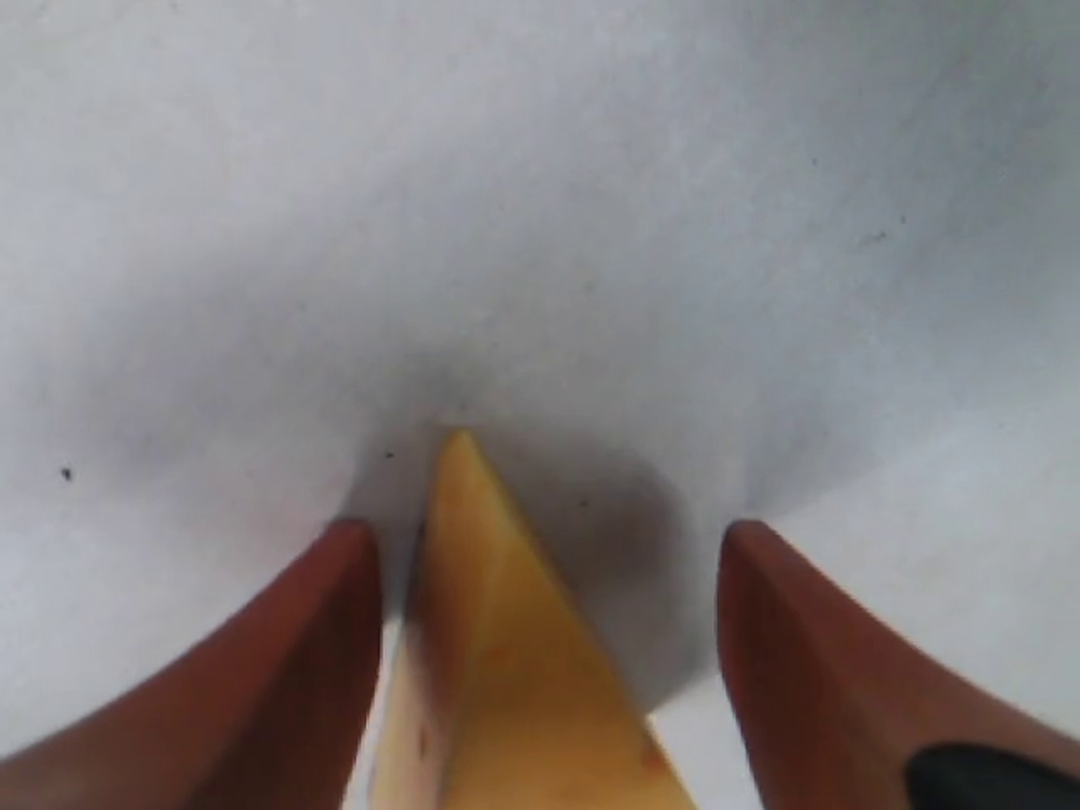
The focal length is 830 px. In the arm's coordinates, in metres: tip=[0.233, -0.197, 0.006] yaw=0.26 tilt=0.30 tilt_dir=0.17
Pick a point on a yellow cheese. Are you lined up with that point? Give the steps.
Yellow cheese: pixel (512, 716)
Going straight down, the gripper lands at: (548, 588)
Gap right in the image ≈ -0.012 m
Gap up in the image ≈ 0.003 m
Image right, in the arm's axes = (cos(yaw), sin(yaw)) = (cos(0.26), sin(0.26)) = (0.966, 0.257)
Image up, in the arm's axes = (-sin(yaw), cos(yaw)) = (-0.257, 0.966)
Move = gap right × image right + gap up × image up = -0.012 × (0.966, 0.257) + 0.003 × (-0.257, 0.966) = (-0.012, 0.000) m
Target = tip + move = (0.233, -0.197) + (-0.012, 0.000) = (0.221, -0.197) m
Length of the move = √((-0.012)² + 0.000²) = 0.012 m
Lined up (within 0.02 m)? 0.012 < 0.02, so yes
